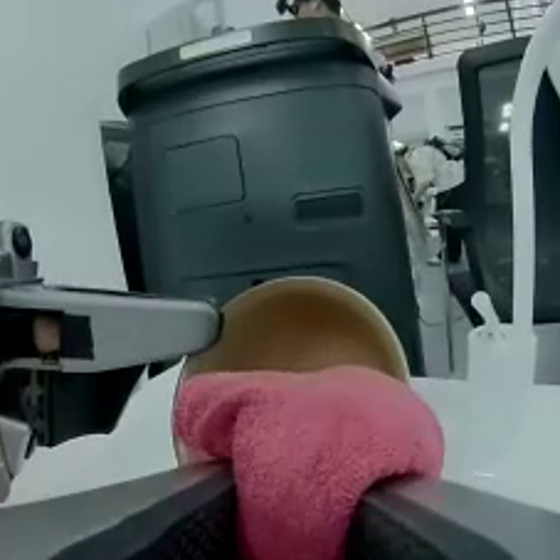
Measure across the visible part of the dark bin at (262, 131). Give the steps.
Physical size ~ 51.5 cm
Opposite edges: (137, 217), (400, 193)
Size in pixels = sqrt((400 - 137)**2 + (217 - 193)**2) = 264 px
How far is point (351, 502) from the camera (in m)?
0.078
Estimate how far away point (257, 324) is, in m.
0.197
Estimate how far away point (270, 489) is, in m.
0.080
